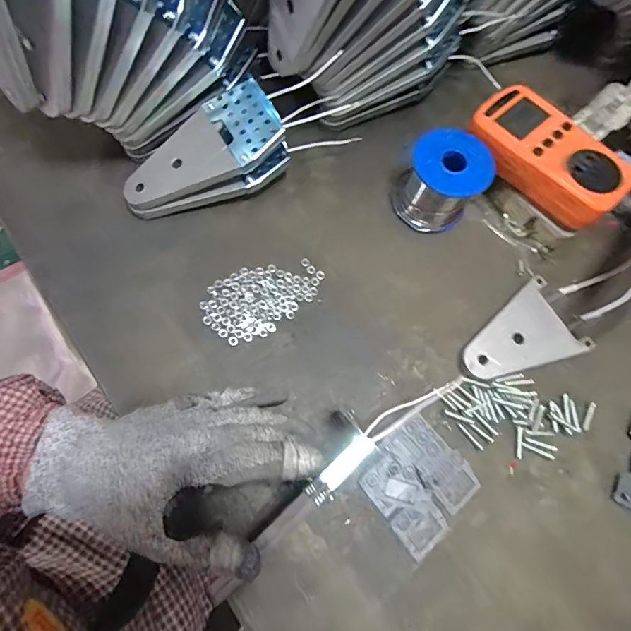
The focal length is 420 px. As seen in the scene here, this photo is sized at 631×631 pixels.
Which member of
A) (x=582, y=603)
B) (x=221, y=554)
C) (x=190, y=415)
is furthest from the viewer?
(x=582, y=603)

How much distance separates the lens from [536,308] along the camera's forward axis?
0.354 meters

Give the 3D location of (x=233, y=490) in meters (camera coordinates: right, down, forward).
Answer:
(-0.057, 0.120, 0.302)

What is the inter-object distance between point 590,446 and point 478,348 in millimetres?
107

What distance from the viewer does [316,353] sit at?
1.107 ft

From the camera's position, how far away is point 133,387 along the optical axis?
1.026 ft

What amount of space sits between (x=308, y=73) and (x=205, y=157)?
0.106 metres

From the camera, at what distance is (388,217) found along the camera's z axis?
381mm

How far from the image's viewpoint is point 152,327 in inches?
12.86

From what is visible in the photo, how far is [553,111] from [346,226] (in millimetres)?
196

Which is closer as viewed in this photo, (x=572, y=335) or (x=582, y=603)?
(x=582, y=603)

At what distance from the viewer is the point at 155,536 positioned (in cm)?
24.7

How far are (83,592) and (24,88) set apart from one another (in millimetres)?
392

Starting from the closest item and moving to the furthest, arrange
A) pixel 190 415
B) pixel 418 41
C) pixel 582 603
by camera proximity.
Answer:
1. pixel 190 415
2. pixel 582 603
3. pixel 418 41

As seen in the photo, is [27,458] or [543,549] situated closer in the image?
[27,458]

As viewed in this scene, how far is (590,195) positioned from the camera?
328mm

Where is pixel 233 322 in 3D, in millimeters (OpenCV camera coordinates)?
(-65, 5, 332)

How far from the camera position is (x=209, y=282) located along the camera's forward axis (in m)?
0.339

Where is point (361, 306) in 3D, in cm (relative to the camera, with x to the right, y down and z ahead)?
(3.7, -0.8, 35.1)

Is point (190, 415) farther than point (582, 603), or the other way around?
point (582, 603)

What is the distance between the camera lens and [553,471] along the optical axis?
1.083 ft

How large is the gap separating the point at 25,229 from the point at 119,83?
6.91 inches

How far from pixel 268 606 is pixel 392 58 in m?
0.415
